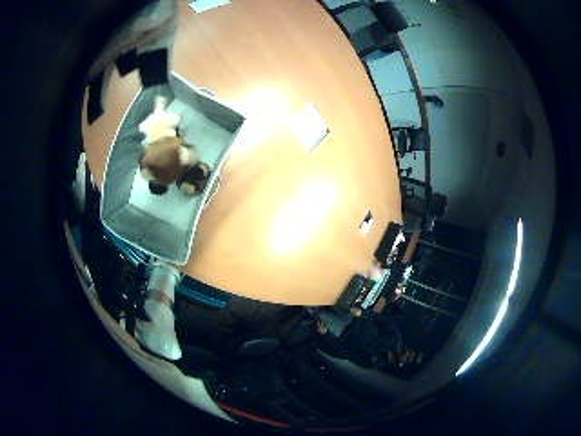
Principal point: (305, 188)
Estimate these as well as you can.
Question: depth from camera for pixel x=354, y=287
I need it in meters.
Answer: 0.920 m

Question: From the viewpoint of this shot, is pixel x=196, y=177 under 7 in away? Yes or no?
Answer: no

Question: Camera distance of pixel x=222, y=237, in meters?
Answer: 0.378 m

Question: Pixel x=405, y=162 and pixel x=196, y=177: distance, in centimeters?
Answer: 356.9 cm

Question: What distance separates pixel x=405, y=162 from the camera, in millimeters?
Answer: 2707 mm

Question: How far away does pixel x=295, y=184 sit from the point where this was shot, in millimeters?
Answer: 517 mm

